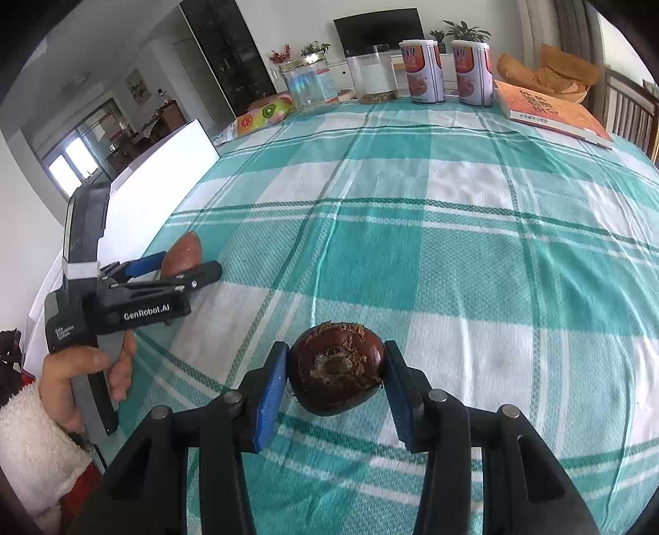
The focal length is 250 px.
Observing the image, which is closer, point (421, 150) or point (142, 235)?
point (421, 150)

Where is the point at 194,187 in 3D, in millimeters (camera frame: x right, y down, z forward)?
(-239, -166, 369)

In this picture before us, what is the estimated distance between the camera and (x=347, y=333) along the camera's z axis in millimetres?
104

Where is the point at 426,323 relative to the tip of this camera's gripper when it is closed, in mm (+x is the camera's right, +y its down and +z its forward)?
(51, -14, 5)

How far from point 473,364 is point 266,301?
139mm

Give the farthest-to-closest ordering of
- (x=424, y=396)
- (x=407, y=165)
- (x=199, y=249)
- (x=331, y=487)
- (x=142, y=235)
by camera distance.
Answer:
1. (x=142, y=235)
2. (x=407, y=165)
3. (x=199, y=249)
4. (x=331, y=487)
5. (x=424, y=396)

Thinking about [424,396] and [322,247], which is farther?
[322,247]

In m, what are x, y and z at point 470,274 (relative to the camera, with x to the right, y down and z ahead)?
(0.086, -0.006, 0.144)

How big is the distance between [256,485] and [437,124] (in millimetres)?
409

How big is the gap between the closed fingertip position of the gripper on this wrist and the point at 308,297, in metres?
0.050

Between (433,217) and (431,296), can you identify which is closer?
(431,296)

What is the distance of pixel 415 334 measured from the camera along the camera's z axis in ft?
0.434

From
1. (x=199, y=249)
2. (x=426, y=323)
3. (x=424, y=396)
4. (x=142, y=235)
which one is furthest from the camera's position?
(x=142, y=235)

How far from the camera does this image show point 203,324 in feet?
0.592

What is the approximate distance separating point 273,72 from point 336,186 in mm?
3172

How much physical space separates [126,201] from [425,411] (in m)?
0.400

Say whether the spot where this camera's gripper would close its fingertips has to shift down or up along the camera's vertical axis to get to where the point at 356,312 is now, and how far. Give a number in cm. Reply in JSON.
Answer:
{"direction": "up", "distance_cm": 1.9}

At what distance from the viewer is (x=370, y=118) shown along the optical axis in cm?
32.7

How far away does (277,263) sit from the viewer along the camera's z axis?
196mm

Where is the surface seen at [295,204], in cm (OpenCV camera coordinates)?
(-3.7, -7.6, 23.7)

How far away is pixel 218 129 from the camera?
3056 mm

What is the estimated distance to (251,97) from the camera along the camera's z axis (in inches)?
99.69

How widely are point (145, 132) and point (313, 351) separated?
4545mm

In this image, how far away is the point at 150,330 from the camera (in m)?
0.199

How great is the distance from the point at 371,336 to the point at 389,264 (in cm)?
7.2

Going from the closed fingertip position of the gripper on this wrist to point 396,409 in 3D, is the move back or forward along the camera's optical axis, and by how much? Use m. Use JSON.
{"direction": "back", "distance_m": 0.049}

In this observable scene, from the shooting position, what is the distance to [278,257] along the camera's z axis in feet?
0.659
